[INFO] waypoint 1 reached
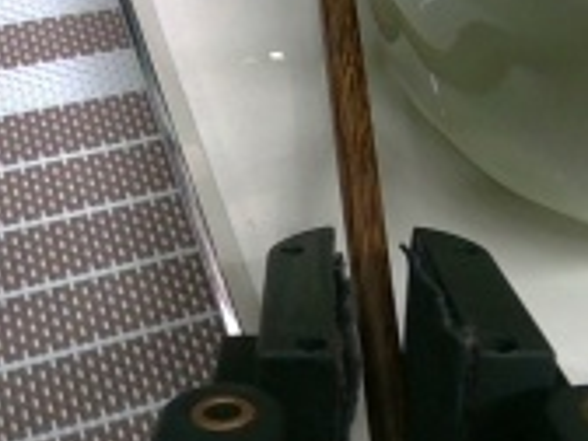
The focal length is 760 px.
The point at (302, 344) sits 0.077 metres from the camera.
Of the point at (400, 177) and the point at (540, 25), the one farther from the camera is the point at (400, 177).
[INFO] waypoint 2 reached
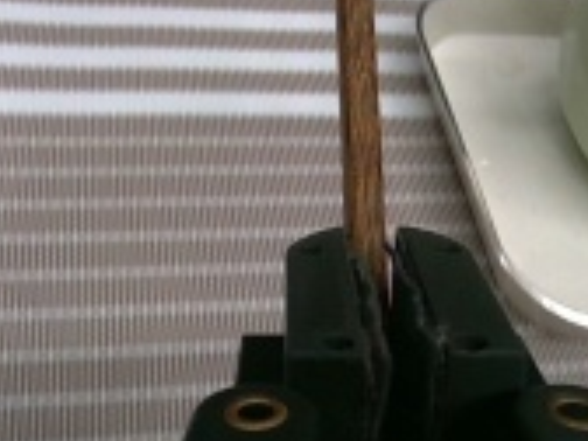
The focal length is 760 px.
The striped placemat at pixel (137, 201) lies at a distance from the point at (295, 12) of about 0.113 metres.
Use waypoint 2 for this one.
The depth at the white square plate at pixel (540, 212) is 0.251 metres.
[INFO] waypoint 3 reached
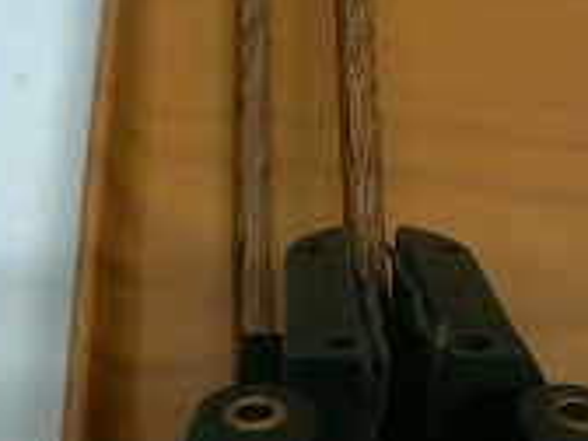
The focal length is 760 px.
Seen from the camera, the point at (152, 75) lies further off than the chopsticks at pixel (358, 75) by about 0.022 metres.
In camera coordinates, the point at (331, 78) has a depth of 0.154 metres.
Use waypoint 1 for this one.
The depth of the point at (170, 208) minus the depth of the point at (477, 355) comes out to 0.064 metres.
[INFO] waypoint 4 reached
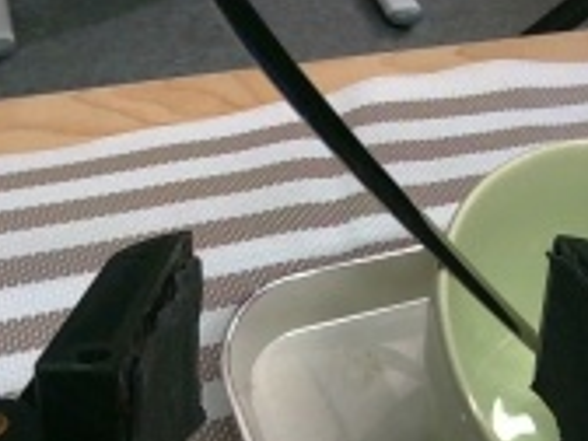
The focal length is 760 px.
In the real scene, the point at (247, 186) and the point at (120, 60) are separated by 1.075 metres, point to point.
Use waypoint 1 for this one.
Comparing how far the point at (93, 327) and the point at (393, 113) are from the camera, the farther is the point at (393, 113).
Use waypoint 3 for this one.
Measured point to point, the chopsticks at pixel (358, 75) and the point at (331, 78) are 0.028 metres apart.
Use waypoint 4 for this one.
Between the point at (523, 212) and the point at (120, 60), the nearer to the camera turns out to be the point at (523, 212).
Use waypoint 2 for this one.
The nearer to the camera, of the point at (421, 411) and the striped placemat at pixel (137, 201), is the point at (421, 411).
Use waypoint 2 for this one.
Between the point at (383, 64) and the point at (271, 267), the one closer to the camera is the point at (271, 267).
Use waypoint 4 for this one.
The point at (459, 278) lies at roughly 0.155 metres from the camera.
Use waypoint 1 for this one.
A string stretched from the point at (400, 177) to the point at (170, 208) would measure 0.044 metres.
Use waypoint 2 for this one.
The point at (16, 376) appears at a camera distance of 0.191 metres.
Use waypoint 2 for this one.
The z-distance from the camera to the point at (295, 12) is 0.302 metres.
